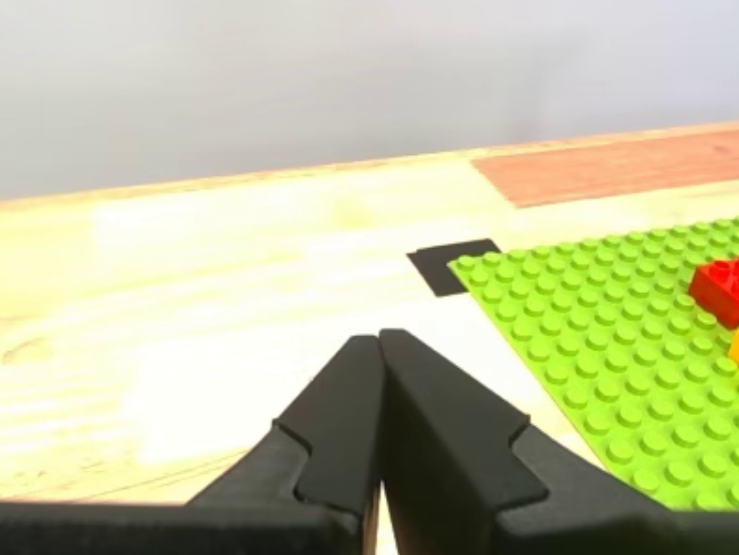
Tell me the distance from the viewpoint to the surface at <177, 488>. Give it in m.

around 0.283 m

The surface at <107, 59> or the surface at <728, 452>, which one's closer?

the surface at <728, 452>

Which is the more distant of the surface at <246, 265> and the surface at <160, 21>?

the surface at <160, 21>

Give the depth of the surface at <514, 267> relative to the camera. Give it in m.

around 0.427 m

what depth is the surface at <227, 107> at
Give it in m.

around 1.014 m

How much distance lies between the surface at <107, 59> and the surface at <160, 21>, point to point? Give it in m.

around 0.084 m

